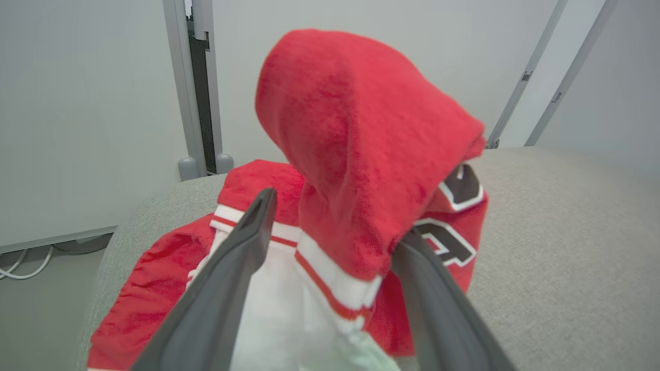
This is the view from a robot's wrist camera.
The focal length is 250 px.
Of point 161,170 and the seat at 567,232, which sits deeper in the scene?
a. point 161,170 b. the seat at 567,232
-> a
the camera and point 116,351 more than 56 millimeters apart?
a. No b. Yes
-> b
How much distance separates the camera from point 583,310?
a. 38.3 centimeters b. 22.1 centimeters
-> b
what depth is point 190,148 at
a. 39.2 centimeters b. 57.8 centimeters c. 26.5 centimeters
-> b
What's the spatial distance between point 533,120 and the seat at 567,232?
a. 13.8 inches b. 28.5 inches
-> b
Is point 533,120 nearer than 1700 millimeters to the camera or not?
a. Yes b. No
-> a
